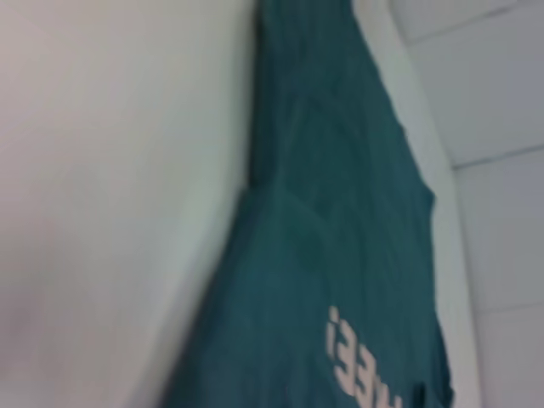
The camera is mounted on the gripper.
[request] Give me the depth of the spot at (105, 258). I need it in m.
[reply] Around 0.21 meters
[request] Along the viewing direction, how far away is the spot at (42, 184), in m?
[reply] Around 0.19 meters
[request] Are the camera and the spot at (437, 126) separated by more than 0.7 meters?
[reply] Yep
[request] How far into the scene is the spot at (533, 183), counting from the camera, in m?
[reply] Around 1.13 meters
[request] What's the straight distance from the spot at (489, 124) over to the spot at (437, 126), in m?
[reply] Around 0.11 meters
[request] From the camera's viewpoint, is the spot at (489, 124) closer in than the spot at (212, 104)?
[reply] Nope
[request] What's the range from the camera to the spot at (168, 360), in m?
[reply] Around 0.23 meters
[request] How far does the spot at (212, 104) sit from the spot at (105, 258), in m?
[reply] Around 0.14 meters
